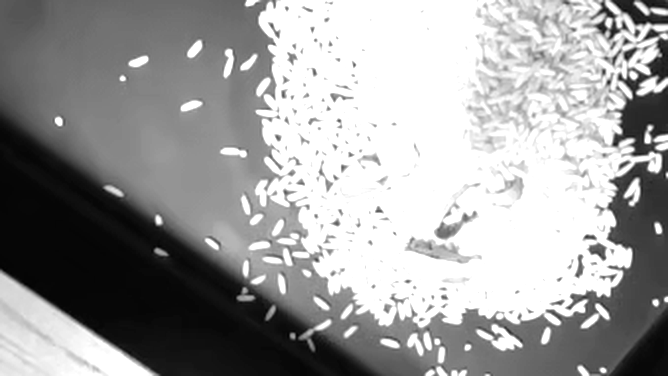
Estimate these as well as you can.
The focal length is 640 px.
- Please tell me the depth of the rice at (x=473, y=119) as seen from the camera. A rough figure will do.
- 197 mm
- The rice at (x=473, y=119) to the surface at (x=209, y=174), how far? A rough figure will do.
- 89 mm
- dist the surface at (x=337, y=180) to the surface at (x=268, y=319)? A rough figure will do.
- 56 mm
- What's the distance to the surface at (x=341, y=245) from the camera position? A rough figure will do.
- 216 mm
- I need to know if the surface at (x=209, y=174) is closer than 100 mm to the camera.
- nope
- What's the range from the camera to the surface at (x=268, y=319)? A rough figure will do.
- 227 mm
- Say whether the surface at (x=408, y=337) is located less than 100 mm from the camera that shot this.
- nope
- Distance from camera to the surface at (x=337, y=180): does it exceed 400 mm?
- nope
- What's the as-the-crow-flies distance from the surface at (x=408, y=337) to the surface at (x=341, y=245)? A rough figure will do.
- 40 mm
